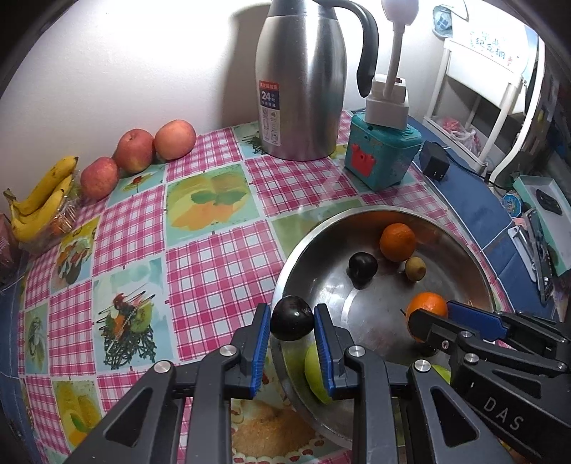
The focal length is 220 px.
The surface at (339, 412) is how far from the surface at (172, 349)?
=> ~15.7 centimetres
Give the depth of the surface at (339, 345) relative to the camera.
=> ~8.4 centimetres
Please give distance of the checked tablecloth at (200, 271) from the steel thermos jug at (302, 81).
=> ~24.9 centimetres
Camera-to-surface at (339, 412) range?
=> ~13.8 centimetres
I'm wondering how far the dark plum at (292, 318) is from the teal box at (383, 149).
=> ~21.0 centimetres
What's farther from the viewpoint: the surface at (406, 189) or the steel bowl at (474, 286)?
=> the surface at (406, 189)
